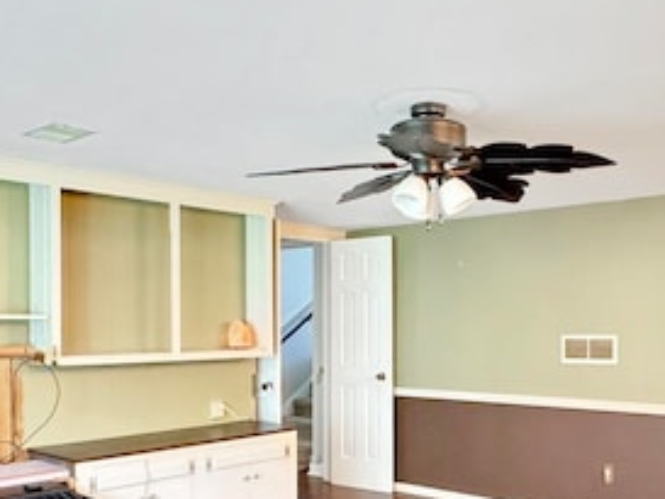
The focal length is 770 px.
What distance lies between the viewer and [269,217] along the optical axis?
5.80 m

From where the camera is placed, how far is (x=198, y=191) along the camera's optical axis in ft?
17.6

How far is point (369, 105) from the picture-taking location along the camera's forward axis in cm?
332

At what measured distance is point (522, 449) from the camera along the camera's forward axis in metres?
5.94

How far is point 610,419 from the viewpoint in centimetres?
550

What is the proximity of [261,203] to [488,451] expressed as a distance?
2.70m

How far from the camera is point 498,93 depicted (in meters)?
3.16

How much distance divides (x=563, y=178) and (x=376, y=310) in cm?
251

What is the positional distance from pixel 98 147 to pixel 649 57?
2.75m

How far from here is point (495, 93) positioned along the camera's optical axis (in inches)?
124

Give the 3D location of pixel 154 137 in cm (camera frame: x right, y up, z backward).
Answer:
(-87, 54, -397)

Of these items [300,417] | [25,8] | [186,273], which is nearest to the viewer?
[25,8]

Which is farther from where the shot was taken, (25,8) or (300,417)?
(300,417)

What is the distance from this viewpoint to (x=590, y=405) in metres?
5.62

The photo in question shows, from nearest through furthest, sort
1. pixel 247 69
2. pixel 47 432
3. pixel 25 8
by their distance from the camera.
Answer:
pixel 25 8 < pixel 247 69 < pixel 47 432

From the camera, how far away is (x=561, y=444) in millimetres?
5721

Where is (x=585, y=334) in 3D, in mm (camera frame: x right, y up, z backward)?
(1927, -654, -5719)

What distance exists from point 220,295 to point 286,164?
1566 millimetres

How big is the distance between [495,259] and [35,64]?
4.19m

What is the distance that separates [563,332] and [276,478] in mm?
2445

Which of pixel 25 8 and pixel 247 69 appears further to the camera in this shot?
pixel 247 69

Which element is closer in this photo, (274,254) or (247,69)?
(247,69)

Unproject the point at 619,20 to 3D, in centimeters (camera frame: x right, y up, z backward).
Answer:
(90, 70, -242)
